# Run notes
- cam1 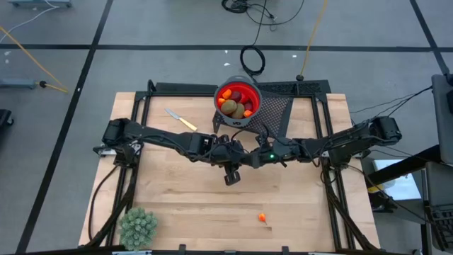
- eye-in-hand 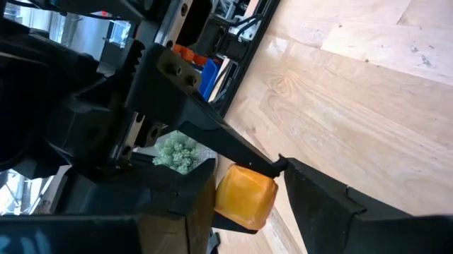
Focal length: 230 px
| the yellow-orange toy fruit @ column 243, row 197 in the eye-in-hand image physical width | 25 mm |
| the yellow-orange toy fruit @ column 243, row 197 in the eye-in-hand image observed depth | 96 mm |
